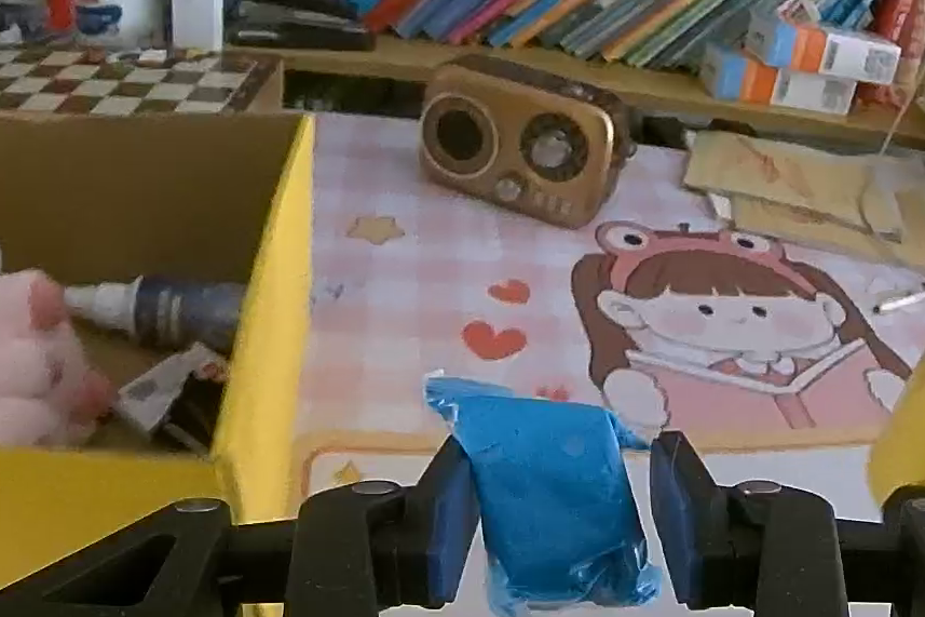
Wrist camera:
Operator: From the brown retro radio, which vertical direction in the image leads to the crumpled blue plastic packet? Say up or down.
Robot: Down.
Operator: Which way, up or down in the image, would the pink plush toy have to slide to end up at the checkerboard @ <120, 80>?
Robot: Up.
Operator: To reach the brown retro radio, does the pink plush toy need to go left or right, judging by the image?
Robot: Right.
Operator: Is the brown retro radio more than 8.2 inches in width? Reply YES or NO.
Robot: NO.
